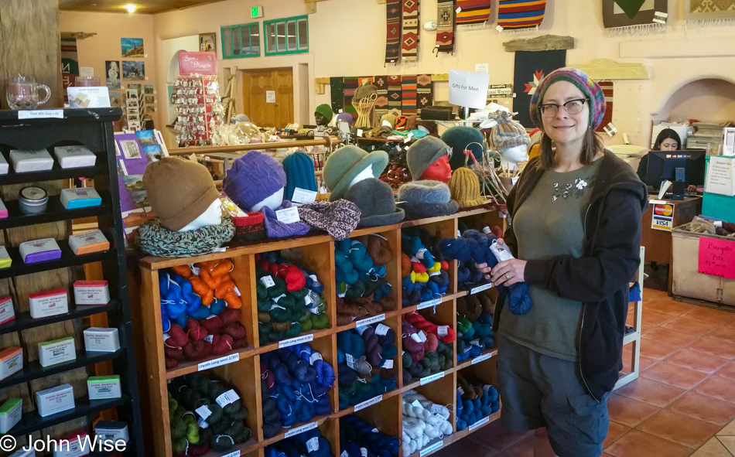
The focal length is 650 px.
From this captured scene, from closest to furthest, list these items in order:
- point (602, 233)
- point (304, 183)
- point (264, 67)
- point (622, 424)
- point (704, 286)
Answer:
point (602, 233)
point (304, 183)
point (622, 424)
point (704, 286)
point (264, 67)

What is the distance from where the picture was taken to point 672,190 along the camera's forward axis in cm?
557

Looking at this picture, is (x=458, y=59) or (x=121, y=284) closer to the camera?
(x=121, y=284)

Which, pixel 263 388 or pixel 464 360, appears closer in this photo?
pixel 263 388

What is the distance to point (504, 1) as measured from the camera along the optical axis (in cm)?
709

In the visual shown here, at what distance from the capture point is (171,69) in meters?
12.6

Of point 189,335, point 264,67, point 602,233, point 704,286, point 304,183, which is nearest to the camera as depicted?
point 602,233

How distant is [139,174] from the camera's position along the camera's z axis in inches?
98.0

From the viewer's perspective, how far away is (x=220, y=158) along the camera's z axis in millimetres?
6094

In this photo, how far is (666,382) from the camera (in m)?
3.71

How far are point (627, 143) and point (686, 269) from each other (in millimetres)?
1730

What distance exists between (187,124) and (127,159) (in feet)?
13.5

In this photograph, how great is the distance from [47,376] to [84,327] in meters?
0.21

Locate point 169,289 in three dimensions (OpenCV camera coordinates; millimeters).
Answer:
(-654, 202, 2152)

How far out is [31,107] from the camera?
1.92 metres

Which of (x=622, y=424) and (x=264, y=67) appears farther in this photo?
(x=264, y=67)

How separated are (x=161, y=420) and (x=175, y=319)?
1.07 feet

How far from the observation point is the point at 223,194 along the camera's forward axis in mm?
2418

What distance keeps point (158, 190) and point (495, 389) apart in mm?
1929

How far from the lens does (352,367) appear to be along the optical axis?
261 centimetres

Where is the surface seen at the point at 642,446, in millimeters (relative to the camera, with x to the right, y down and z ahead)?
(1269, 1007, 3004)

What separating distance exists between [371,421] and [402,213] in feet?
3.22

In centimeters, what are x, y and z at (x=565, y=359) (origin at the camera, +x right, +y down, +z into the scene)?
(59, 39, 193)
